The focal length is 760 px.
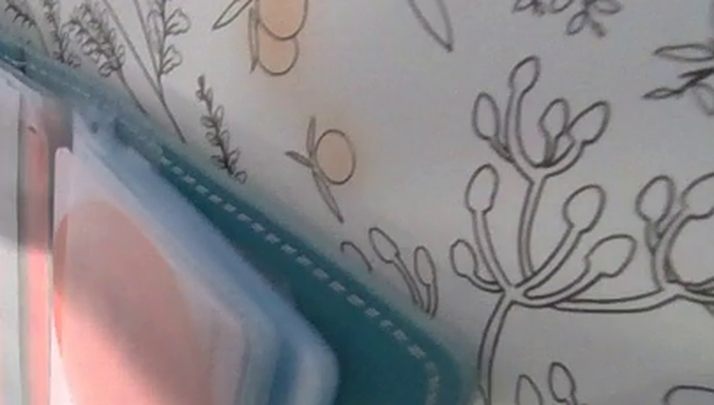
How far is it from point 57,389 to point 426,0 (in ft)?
0.329

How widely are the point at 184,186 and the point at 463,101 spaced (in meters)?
0.044

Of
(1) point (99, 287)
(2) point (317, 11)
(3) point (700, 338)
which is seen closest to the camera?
(3) point (700, 338)

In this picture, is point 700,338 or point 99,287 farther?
point 99,287

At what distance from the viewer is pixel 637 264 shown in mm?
74

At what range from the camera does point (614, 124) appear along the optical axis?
0.073 meters

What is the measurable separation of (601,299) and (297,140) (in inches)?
1.71

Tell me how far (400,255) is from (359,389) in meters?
0.017

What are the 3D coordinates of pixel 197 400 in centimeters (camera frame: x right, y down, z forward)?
(-2.2, 2.7, 10.1)

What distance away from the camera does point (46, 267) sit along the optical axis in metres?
0.131

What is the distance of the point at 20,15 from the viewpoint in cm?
14.4

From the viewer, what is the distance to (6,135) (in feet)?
0.430

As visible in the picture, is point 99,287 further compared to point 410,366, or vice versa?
point 99,287

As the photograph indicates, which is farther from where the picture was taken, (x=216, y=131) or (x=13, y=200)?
(x=13, y=200)

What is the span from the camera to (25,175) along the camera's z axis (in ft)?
0.425

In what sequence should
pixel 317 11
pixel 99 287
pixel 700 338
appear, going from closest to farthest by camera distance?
pixel 700 338
pixel 317 11
pixel 99 287

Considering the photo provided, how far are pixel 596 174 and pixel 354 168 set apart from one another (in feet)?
0.100

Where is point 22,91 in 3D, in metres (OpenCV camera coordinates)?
(-0.057, -0.019, 0.126)

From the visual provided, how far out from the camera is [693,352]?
0.236 ft

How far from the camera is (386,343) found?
87mm

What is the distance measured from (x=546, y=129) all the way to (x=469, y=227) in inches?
0.55

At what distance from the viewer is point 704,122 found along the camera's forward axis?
0.068m

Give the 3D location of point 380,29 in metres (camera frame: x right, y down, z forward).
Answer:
(0.002, -0.019, 0.088)
